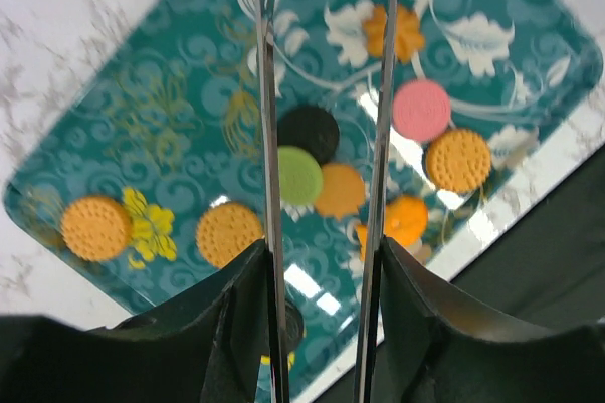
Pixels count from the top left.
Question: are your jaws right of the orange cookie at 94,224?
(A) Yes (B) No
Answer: A

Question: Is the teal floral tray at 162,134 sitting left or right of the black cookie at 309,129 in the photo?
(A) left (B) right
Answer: A

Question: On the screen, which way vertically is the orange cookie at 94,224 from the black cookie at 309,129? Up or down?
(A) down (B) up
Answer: A

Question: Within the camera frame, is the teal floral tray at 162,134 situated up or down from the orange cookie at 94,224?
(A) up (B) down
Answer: A

